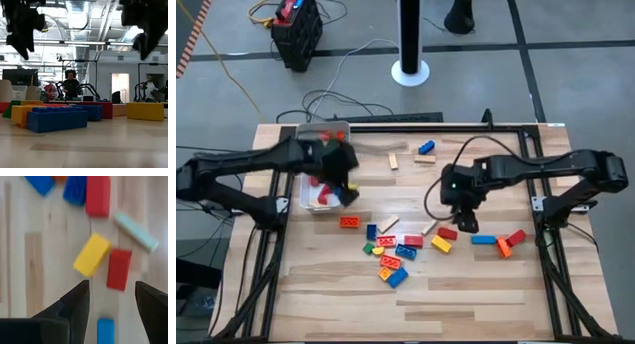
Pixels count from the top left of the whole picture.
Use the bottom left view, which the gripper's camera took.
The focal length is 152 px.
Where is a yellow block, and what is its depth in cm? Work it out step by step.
Location: (92, 254)
Edge pixels: (80, 272), (103, 237)
Size in pixels = √((103 − 80)² + (272 − 237)²) = 42 px
Physical size ≈ 6.1 cm
Distance from the camera = focal length × physical size ÷ size in pixels = 152 × 6.1 ÷ 42 = 22.1 cm
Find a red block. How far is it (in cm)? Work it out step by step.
Location: (119, 268)
Edge pixels: (114, 289), (121, 248)
Size in pixels = √((121 − 114)² + (289 − 248)²) = 42 px
Physical size ≈ 6.3 cm
Distance from the camera = focal length × physical size ÷ size in pixels = 152 × 6.3 ÷ 42 = 22.8 cm
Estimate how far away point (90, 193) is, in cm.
21.7
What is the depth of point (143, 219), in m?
0.227
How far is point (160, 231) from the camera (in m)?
0.221
